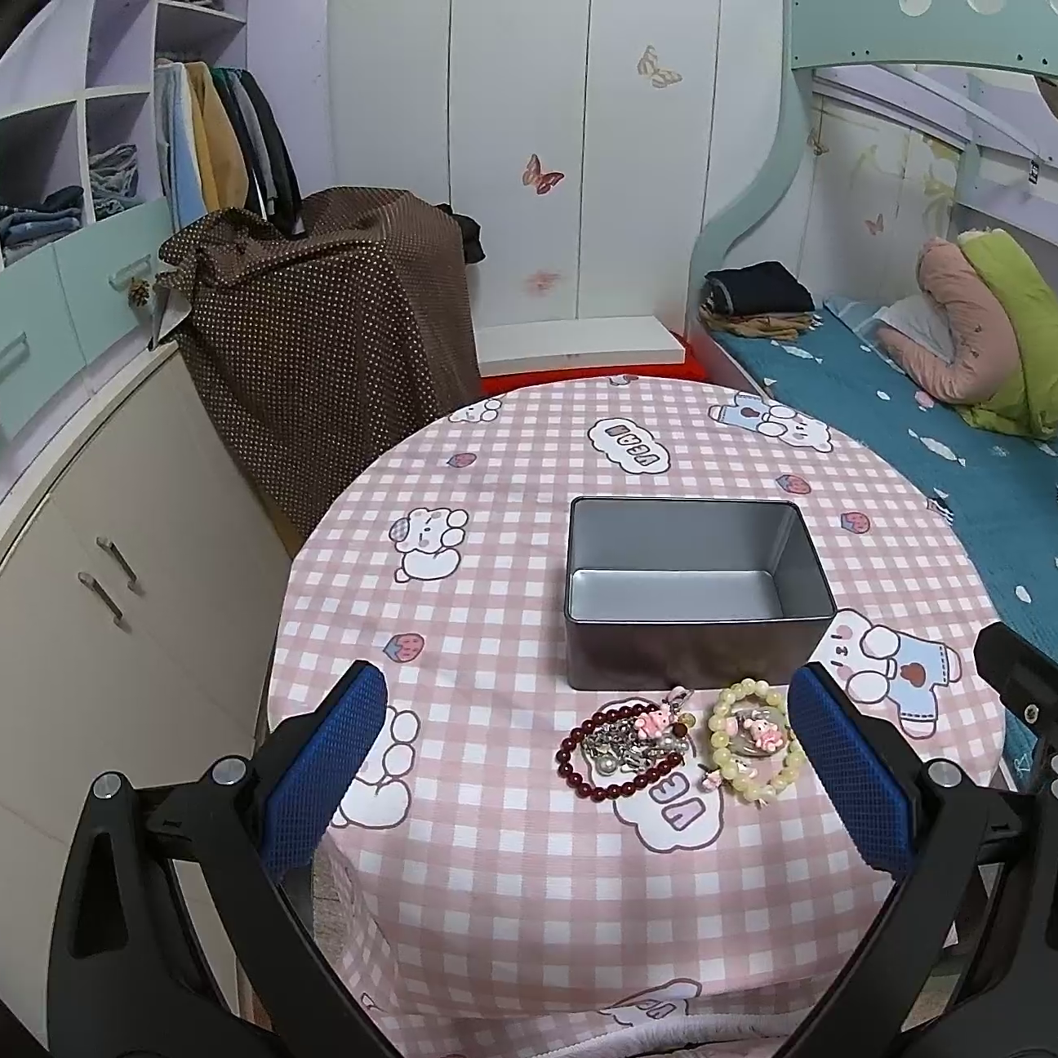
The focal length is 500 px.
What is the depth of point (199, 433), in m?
0.749
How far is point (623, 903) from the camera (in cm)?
19.1
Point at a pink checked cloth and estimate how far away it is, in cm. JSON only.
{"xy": [526, 919], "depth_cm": 18.4}
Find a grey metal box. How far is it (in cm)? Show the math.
Position in the image: (698, 594)
Edge pixels: (700, 500), (700, 687)
Apparent size = 687 - 500 = 187 px
Physical size ≈ 11.4 cm
Distance from the camera = focal length * physical size / apparent size = 500 * 11.4 / 187 = 30.5 cm
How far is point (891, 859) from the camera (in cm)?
5.6
